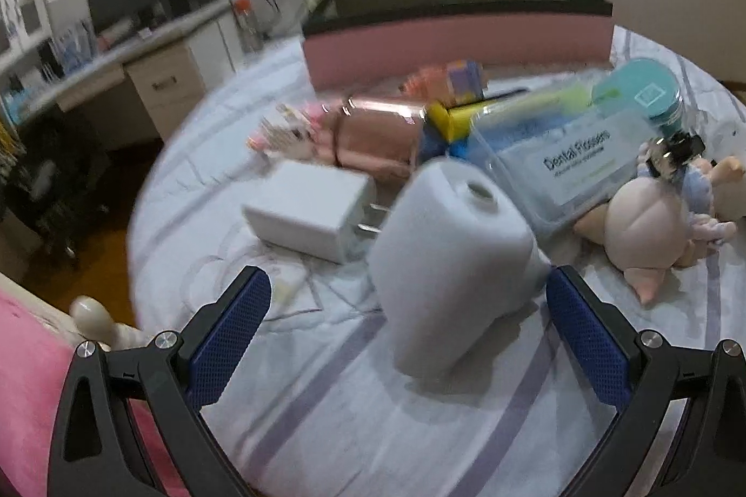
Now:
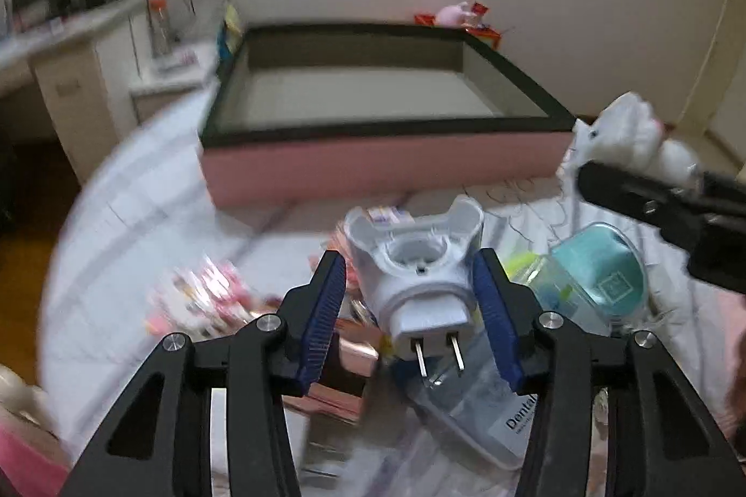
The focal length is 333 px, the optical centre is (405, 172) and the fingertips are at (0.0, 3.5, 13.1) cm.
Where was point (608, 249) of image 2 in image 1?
[645, 73]
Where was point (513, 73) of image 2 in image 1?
out of view
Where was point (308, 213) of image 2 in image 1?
[392, 83]
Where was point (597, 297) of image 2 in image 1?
[635, 103]
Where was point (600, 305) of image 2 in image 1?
[638, 108]
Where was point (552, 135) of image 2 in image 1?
[599, 18]
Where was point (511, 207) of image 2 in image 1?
[566, 74]
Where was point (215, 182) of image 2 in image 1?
[314, 67]
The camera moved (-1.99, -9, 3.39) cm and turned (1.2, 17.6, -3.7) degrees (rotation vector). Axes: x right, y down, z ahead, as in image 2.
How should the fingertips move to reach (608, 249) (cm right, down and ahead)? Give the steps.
Same point in image 1: (645, 73)
Lens distortion: too large to triangulate
Depth by eye ~ 15.9 cm
Right of the camera ~ 11.4 cm
Down from the camera ~ 4.3 cm
Offset = (right, down, depth) - fingertips = (11.4, 4.3, 15.9) - (0.0, 3.5, 13.1) = (11.4, 0.8, 2.8) cm
Between the fingers? no
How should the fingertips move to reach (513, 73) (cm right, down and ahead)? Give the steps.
Same point in image 1: out of view, so can't triangulate
Depth by eye ~ 30.7 cm
Right of the camera ~ 10.7 cm
Down from the camera ~ -9.9 cm
Offset = (right, down, depth) - fingertips = (10.7, -9.9, 30.7) - (0.0, 3.5, 13.1) = (10.7, -13.4, 17.6) cm
Between the fingers? no
